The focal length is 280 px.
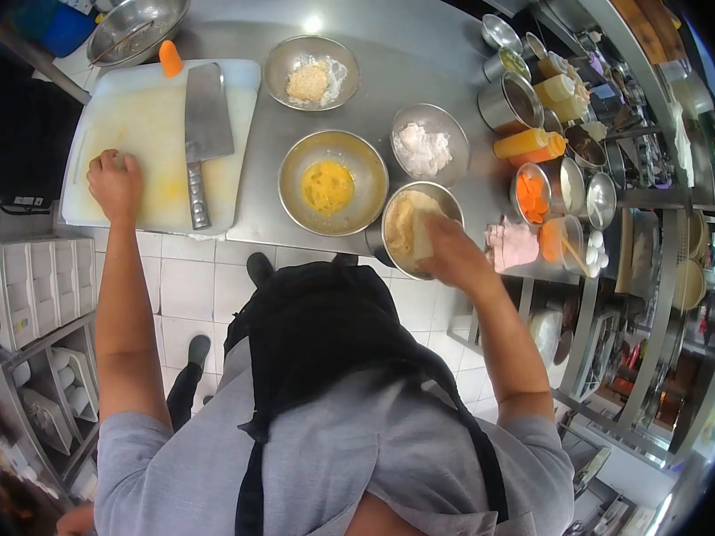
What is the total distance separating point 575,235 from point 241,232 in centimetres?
89.4

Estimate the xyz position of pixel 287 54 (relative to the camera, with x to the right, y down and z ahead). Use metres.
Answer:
(-0.119, -0.379, 0.366)

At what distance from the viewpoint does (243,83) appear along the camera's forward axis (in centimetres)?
37.6

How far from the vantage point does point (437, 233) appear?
1.317 ft

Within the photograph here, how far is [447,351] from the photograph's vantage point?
1.656 m

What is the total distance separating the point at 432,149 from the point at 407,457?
1.678 ft

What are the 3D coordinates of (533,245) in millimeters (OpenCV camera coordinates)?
(460, -56, 611)

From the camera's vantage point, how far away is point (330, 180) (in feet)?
1.515

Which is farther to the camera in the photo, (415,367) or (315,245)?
(315,245)

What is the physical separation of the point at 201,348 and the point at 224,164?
1.167m

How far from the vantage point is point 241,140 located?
0.385 m

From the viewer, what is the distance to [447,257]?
1.233 ft

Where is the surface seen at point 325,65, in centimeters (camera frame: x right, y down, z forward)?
(-5.8, -39.4, 42.5)

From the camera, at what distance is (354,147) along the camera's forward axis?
17.21 inches

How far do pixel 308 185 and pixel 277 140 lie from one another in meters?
0.111

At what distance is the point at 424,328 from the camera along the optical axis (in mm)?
1593

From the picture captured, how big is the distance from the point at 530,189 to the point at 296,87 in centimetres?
59.0

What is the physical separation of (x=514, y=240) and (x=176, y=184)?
2.334 ft

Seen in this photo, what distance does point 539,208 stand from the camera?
0.592m
